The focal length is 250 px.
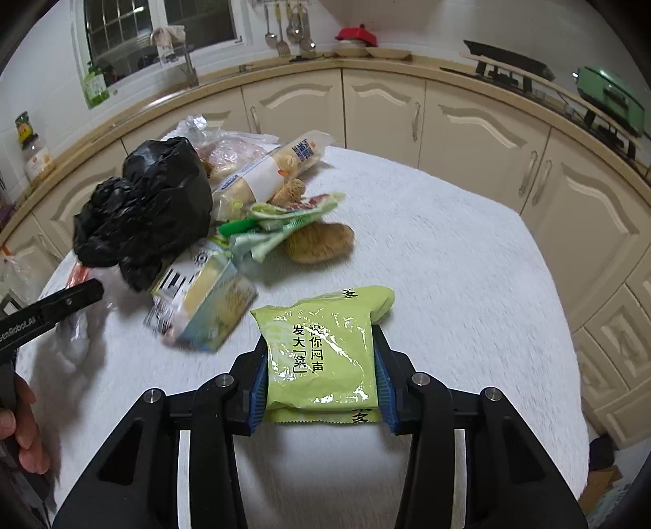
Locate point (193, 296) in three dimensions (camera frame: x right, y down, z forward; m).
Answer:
(-0.067, 0.016, 0.121)

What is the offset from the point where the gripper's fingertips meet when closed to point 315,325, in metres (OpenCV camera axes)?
(-0.002, -0.013, -0.028)

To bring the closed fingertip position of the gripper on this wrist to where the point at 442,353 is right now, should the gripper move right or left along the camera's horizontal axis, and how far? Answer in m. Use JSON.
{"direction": "right", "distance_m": 0.063}

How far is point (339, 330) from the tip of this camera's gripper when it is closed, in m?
0.033

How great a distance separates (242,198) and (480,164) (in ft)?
2.339

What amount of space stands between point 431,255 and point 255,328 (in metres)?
0.122

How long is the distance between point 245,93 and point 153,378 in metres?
0.865

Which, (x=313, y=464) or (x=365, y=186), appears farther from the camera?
(x=365, y=186)

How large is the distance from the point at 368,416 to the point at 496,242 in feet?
0.497

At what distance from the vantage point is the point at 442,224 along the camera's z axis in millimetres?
176

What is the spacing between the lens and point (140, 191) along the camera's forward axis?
0.106 metres

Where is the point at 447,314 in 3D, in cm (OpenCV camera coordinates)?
(7.3, 2.7, 12.8)

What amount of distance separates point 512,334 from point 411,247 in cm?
9.1

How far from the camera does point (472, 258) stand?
151mm

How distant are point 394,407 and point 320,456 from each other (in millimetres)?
53

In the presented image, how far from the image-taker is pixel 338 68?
76.9cm

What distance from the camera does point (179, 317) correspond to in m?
0.119

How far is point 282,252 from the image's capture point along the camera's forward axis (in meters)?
0.173

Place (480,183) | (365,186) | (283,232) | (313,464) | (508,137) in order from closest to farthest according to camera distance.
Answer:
1. (313,464)
2. (283,232)
3. (365,186)
4. (508,137)
5. (480,183)

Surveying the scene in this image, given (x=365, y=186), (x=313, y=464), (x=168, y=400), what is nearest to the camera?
(x=168, y=400)

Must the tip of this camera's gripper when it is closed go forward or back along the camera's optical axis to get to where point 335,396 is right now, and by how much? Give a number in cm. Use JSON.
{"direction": "back", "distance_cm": 4.5}

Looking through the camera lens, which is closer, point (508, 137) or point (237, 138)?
point (237, 138)

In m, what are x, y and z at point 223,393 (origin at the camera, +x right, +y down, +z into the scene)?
(-0.030, 0.040, 0.068)

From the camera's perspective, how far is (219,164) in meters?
0.209

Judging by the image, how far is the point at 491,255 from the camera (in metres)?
0.147

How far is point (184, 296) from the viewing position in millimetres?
121

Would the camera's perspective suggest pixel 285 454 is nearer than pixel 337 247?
Yes
